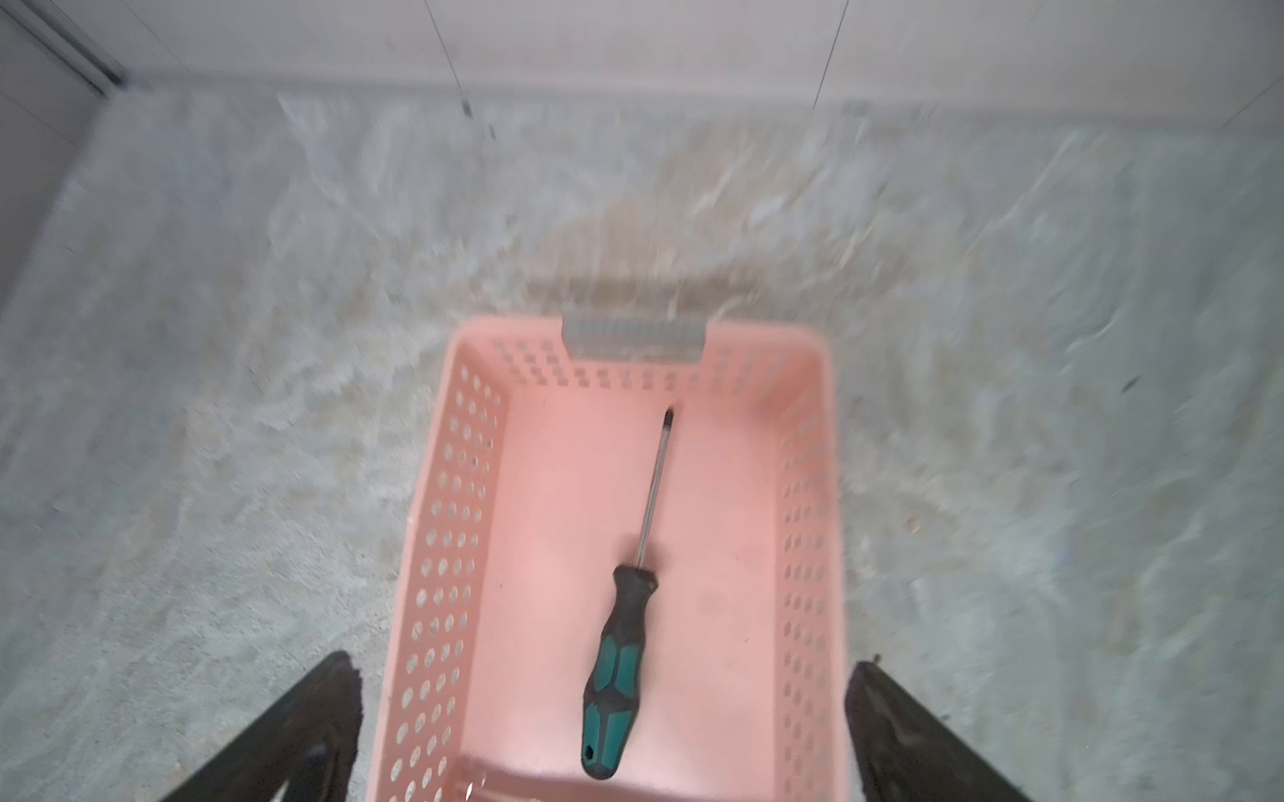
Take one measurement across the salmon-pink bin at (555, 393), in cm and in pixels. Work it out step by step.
Physical size: about 21.7 cm
Opposite edges: (402, 559), (840, 559)
Size in pixels = 840 - 402 = 438 px
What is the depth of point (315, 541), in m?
0.320
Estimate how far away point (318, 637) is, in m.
0.303
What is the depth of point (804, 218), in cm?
34.5
